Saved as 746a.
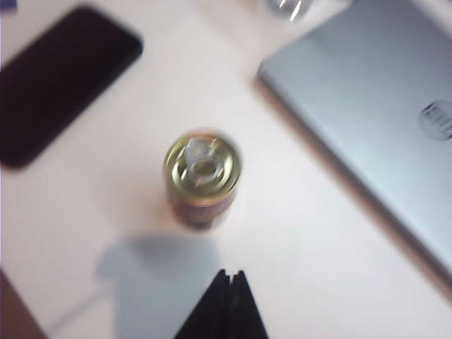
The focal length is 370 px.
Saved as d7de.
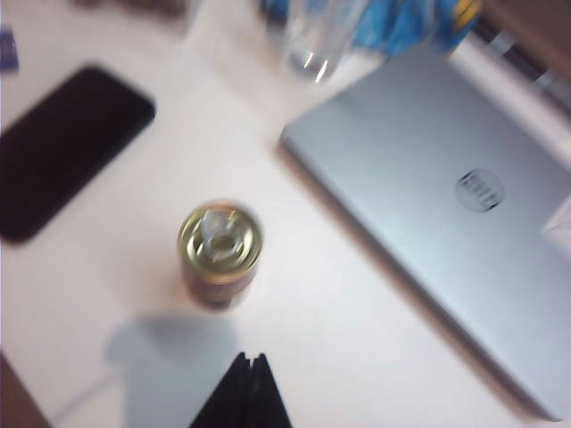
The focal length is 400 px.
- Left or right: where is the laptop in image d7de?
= right
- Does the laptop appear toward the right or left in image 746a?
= right
